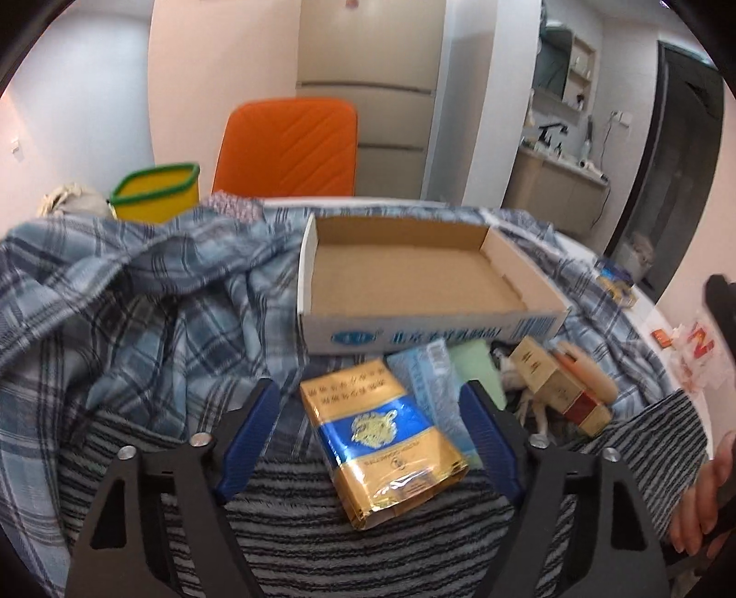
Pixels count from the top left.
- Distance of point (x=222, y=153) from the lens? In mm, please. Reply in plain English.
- Point (x=222, y=153) has a depth from the camera of 572 mm.
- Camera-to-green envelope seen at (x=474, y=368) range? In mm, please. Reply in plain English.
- The green envelope seen at (x=474, y=368) sits 191 mm from the camera.
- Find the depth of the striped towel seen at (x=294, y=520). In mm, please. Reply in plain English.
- Seen from the camera, the striped towel seen at (x=294, y=520) lies at a depth of 98 mm.
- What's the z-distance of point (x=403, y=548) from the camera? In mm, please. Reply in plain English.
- Point (x=403, y=548) is at a depth of 90 mm.
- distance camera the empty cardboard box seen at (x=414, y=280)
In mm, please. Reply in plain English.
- The z-distance from the camera to the empty cardboard box seen at (x=414, y=280) is 299 mm.
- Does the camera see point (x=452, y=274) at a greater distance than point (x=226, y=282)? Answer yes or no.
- yes
